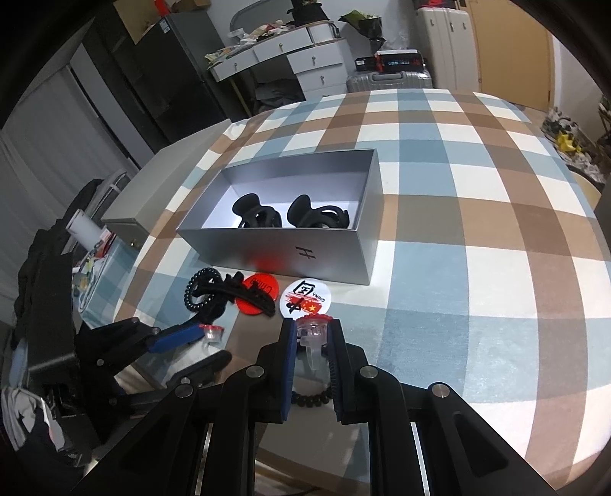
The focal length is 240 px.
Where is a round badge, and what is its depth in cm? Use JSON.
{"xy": [304, 297], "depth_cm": 18.5}
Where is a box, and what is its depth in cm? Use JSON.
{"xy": [344, 179], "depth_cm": 21.4}
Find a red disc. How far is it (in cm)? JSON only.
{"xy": [266, 281], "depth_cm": 20.8}
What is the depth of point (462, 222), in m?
0.18
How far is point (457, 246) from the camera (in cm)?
17.1
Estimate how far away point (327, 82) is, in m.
1.18
